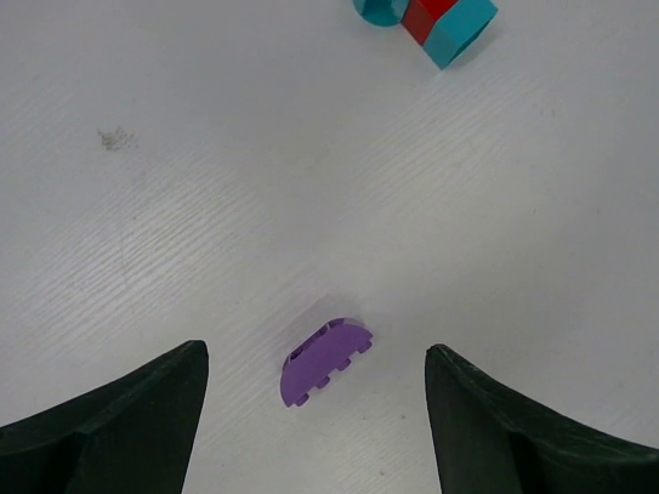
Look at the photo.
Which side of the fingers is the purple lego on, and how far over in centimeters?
right: 0.3 cm

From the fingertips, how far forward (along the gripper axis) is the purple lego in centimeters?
6.4 cm

